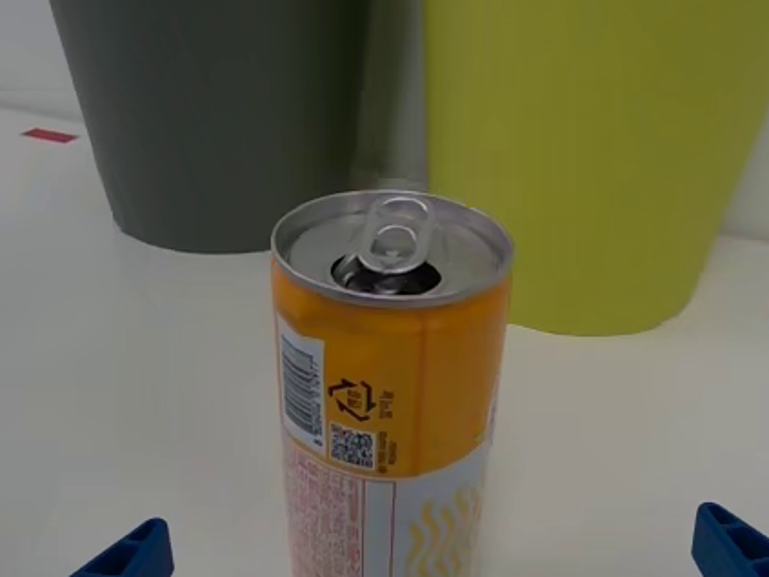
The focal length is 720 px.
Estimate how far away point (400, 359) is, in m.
0.13
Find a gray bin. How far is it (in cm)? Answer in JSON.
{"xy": [209, 17], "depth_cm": 34.3}
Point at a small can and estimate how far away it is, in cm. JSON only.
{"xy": [388, 434], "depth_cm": 14.5}
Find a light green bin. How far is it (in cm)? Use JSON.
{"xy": [617, 53], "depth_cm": 28.6}
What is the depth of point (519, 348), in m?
0.36
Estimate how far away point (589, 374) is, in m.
0.34
